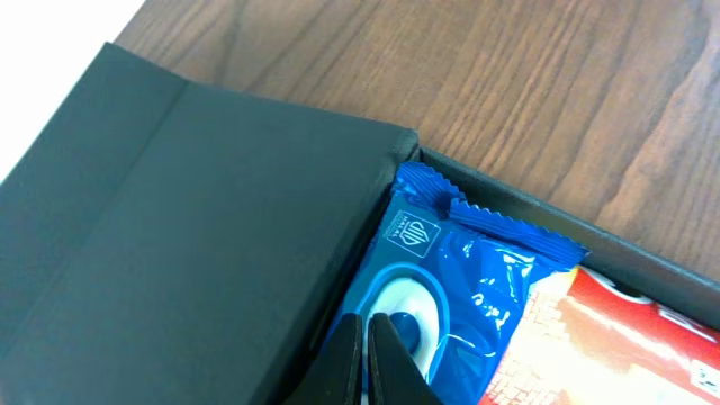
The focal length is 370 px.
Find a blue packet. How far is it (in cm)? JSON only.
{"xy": [456, 260], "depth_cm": 9.9}
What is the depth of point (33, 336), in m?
0.200
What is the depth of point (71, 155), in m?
0.238
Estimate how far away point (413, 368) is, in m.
0.065
